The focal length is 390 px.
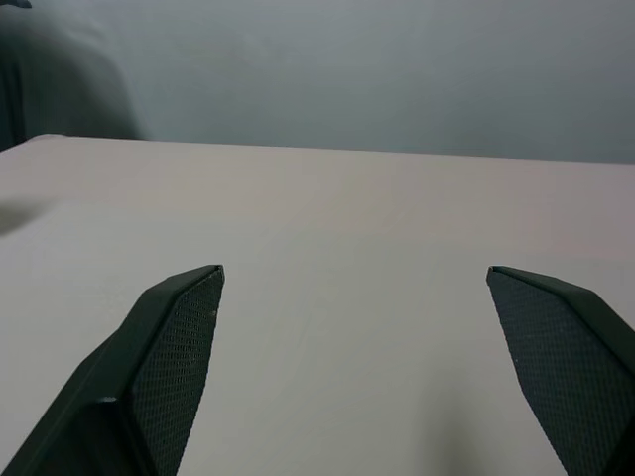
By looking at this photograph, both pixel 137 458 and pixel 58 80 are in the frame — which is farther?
pixel 58 80

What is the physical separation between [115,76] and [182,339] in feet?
3.18

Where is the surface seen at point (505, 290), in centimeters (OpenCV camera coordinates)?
(4.7, 1.3, 9.4)

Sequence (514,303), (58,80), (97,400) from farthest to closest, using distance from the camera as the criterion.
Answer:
1. (58,80)
2. (514,303)
3. (97,400)

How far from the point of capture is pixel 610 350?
62 millimetres

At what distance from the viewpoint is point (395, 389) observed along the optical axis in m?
0.19

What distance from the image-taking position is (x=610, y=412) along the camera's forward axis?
0.203 ft

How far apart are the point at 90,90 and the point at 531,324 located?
103.6cm

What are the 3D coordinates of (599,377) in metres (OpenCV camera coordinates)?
(0.047, 0.023, 0.064)

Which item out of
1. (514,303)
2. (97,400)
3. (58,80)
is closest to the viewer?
(97,400)

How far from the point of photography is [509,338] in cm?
9.3

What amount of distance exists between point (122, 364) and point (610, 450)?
0.259ft

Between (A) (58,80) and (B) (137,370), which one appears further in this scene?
(A) (58,80)

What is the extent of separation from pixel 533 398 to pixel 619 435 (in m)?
0.02

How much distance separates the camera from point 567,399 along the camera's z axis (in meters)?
0.07

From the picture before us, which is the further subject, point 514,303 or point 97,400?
point 514,303

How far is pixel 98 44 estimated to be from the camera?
0.84 meters

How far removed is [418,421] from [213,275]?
0.13 m

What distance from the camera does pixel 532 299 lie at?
0.08m

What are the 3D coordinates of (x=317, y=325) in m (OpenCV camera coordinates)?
(0.004, 0.055, 0.245)

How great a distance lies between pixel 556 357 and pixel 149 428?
7.5 cm

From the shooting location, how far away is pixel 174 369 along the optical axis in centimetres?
7.0

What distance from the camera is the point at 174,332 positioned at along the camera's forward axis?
71mm
